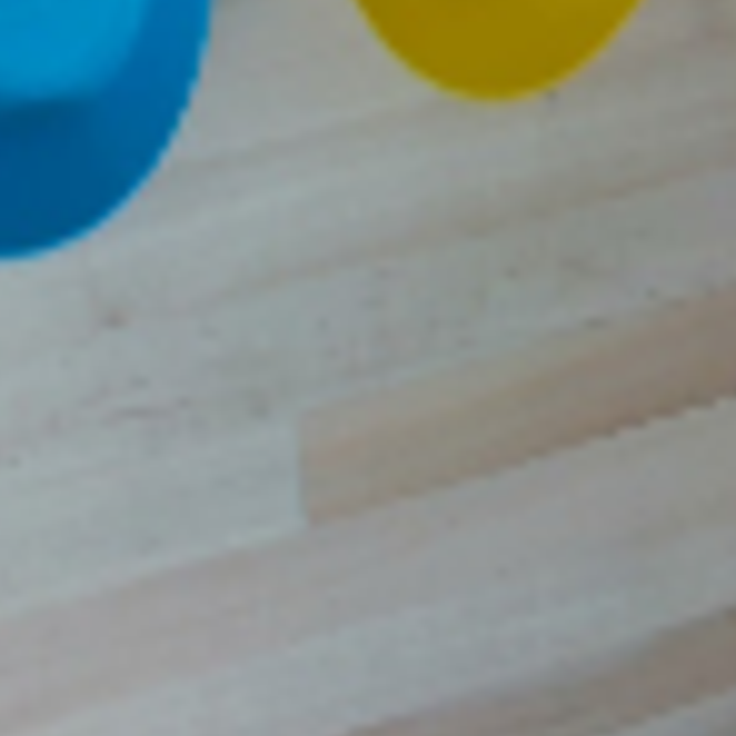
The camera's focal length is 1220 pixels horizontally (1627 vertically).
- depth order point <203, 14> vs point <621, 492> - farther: Point <621, 492>.
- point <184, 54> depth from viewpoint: 35.9 cm.
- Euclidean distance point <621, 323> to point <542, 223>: 4.7 cm.
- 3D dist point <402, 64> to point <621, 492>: 18.0 cm.
